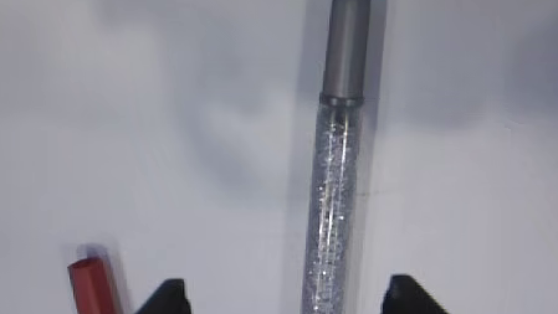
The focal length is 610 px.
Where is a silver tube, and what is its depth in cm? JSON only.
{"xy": [337, 143], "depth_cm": 18.8}
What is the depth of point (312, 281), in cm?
20.6
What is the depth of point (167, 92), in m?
0.204
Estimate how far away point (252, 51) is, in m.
0.194
